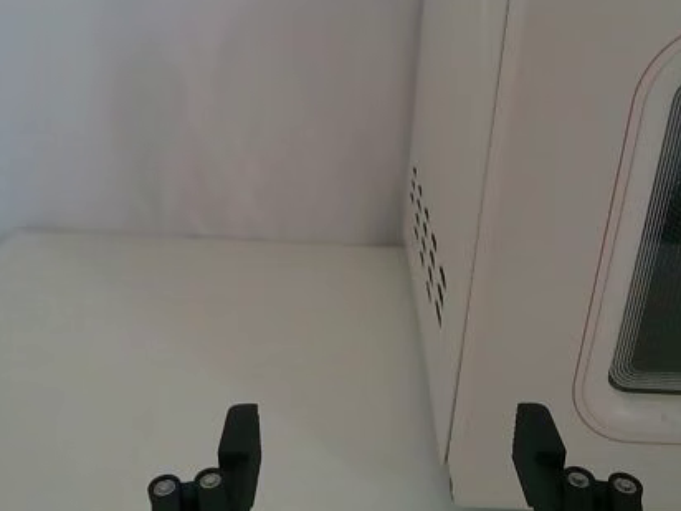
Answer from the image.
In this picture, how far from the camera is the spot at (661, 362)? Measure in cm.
about 25.1 cm
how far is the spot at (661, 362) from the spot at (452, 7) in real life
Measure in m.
about 0.197 m
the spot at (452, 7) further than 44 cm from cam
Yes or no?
no
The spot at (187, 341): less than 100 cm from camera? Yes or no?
yes
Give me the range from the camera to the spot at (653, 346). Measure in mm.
about 248 mm
